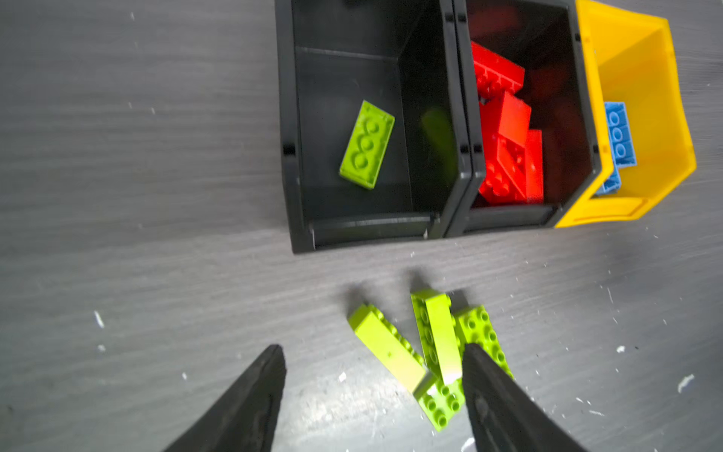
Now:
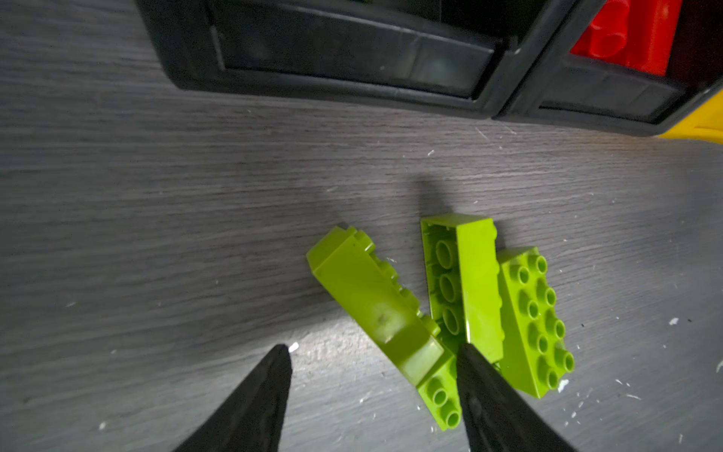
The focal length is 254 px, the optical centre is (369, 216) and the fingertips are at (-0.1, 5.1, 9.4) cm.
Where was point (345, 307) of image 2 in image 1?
[370, 349]
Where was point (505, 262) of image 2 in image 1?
[460, 316]
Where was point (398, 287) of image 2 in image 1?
[397, 336]
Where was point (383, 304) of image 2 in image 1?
[389, 345]
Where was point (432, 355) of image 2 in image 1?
[425, 378]
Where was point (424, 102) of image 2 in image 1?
[402, 241]
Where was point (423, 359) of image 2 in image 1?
[419, 380]
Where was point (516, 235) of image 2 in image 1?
[475, 296]
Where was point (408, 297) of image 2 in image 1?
[404, 341]
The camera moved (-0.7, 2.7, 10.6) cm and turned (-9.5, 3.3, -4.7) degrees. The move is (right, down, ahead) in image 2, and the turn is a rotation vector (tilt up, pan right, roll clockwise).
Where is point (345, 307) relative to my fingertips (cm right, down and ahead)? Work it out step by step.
Same point in image 1: (370, 349)
Lens distortion: small
Without the rotation = (370, 349) rotated by (9.5, -3.3, 4.7) degrees = (347, 299)
Shift in y = 299 - 307 = -8 px, too small to triangulate
Estimated depth ≈ 9.3 cm
Right of the camera = (x - centre x) * depth / focal length = (345 - 369) * 9.3 / 254 = -0.9 cm
Down from the camera = (y - centre y) * depth / focal length = (307 - 216) * 9.3 / 254 = 3.3 cm
Offset = (right, down, depth) - fingertips = (-0.9, 3.3, 9.3) - (-0.1, 5.1, 9.4) = (-0.8, -1.8, -0.1) cm
If I closed now, would that point be between the fingertips? maybe
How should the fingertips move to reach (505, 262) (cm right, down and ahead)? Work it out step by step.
Same point in image 1: (460, 316)
Lens distortion: small
Without the rotation = (460, 316) rotated by (9.5, -3.3, 4.7) degrees = (433, 275)
Shift in x = 433 - 505 = -72 px
Pixels from centre = 433 - 369 = 64 px
Depth = (focal length * move right - pixels from centre * move ahead) / shift = (254 * (-0.7) - 64 * 10.6) / (-72) = (-177.8 - 678.4) / (-72) = -856.2 / (-72) = 11.9 cm
Right of the camera ≈ 6.3 cm
Down from the camera ≈ 2.0 cm
Offset = (right, down, depth) - fingertips = (6.3, 2.0, 11.9) - (-0.1, 5.1, 9.4) = (6.4, -3.1, 2.5) cm
If I closed now, would that point be between the fingertips? no
